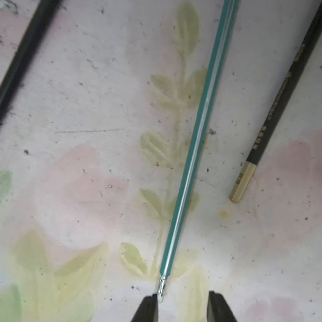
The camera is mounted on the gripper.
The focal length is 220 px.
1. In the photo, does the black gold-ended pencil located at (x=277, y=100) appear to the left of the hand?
no
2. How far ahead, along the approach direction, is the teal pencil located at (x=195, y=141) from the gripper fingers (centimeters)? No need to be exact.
7 centimeters in the pointing direction.
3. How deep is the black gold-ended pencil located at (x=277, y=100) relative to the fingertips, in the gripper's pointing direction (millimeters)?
The black gold-ended pencil located at (x=277, y=100): 70 millimeters.
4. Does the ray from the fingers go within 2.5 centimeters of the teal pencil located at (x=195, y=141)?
no
